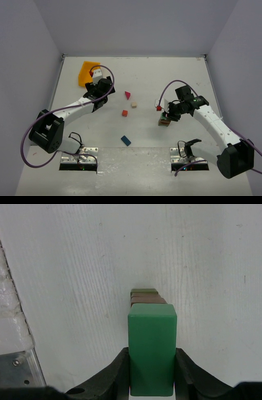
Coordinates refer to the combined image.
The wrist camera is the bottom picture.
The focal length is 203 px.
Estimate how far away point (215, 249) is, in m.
0.235
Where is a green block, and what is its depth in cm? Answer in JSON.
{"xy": [152, 351], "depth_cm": 12.4}
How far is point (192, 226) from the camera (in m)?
0.226
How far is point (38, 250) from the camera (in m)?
0.218
